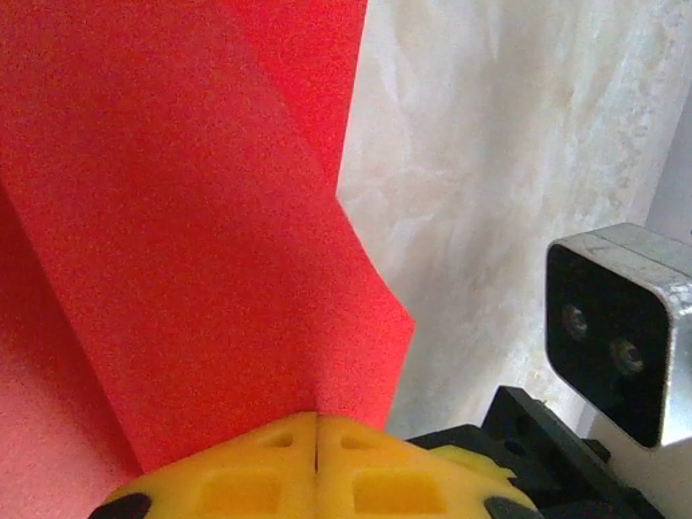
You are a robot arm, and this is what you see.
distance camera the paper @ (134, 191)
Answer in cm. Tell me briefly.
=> From the lens, the paper @ (134, 191) is about 6.7cm away.
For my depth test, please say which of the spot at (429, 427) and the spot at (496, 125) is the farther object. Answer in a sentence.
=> When the spot at (429, 427) and the spot at (496, 125) are compared by camera distance, the farther is the spot at (429, 427).
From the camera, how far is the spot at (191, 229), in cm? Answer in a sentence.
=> In this image, the depth of the spot at (191, 229) is roughly 7.4cm.
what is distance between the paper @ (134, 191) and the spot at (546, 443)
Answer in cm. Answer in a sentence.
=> The real-world distance between the paper @ (134, 191) and the spot at (546, 443) is approximately 13.7cm.
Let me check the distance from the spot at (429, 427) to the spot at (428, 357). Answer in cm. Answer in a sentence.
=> Measured in 3D, the distance from the spot at (429, 427) to the spot at (428, 357) is 3.8cm.
